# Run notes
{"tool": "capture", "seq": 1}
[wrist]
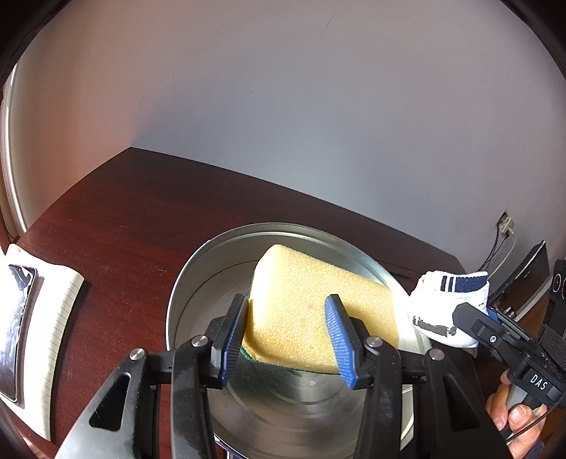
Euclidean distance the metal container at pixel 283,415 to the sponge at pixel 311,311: 116 mm
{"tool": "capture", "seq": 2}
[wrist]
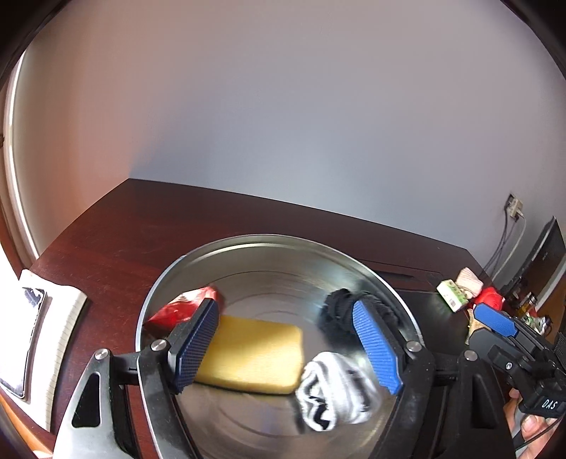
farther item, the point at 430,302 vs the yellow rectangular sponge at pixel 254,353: the point at 430,302
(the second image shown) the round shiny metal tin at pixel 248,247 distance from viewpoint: 260 mm
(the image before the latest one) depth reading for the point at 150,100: 346 mm
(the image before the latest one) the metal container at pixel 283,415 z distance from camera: 142 mm
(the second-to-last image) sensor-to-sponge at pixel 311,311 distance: 114 mm
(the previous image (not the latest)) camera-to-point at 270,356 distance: 97 mm
